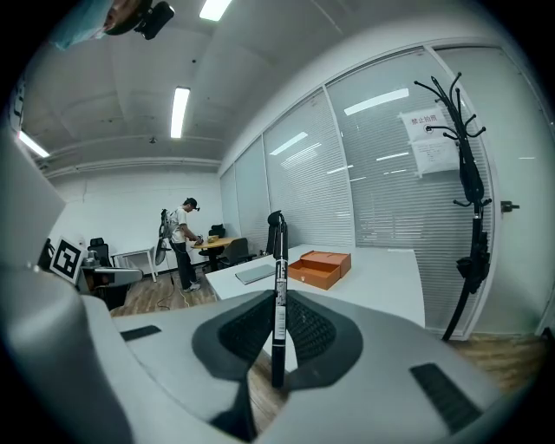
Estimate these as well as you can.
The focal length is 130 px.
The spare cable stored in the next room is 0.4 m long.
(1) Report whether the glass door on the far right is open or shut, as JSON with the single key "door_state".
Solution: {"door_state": "shut"}
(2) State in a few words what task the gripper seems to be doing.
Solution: Picking up or holding a pen
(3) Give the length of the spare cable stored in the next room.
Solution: The spare cable is 0.4 m long.
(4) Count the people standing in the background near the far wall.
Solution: There is one person standing there.
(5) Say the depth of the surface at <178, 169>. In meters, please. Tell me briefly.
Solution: It's about 2.9 meters away.
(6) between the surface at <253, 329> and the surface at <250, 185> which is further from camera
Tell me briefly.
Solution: Looks like the surface at <250, 185>.
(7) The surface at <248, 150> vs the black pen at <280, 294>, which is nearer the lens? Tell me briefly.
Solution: That would be the black pen at <280, 294>.
